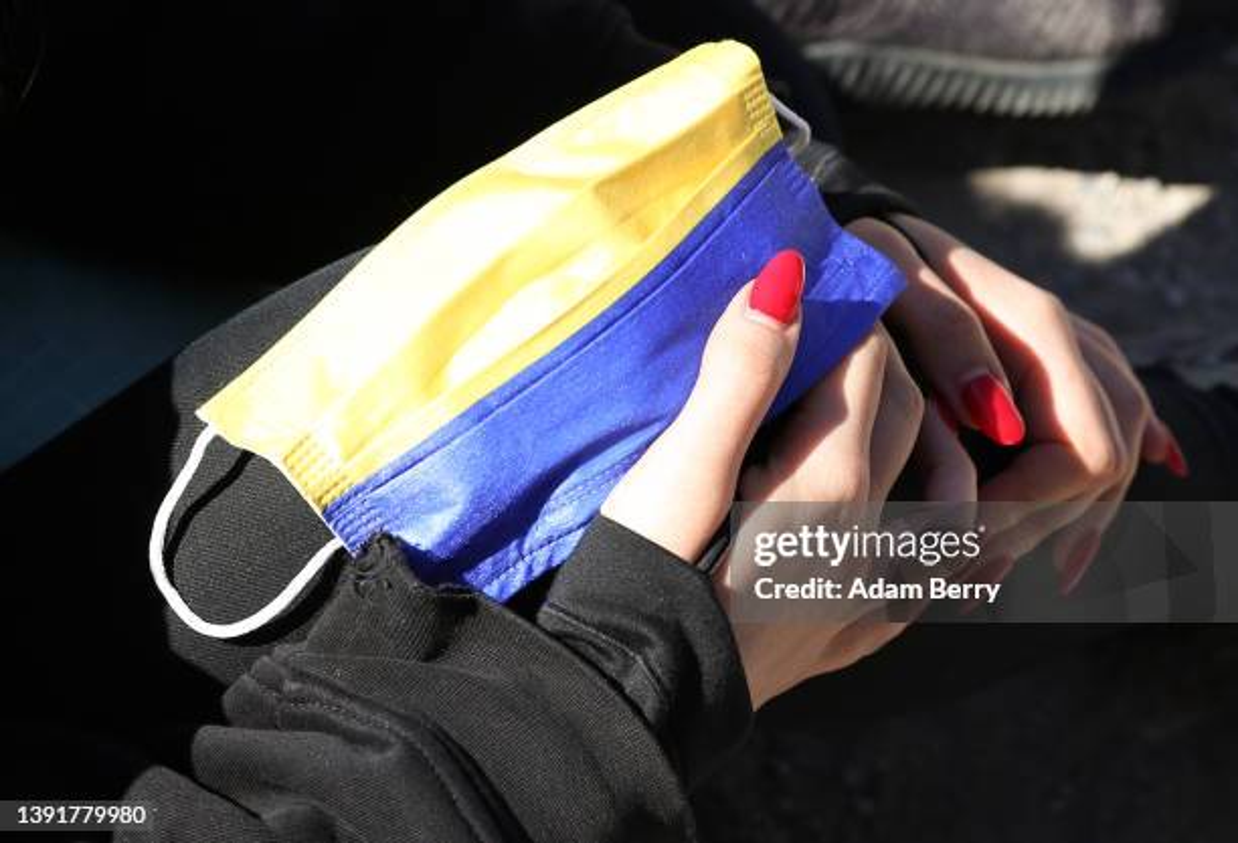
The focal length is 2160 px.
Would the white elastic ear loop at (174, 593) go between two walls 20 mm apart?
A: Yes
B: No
B: No
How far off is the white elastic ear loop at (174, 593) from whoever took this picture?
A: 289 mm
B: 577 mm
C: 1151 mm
B: 577 mm
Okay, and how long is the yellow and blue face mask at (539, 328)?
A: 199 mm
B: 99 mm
A: 199 mm
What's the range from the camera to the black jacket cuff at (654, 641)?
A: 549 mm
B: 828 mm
A: 549 mm
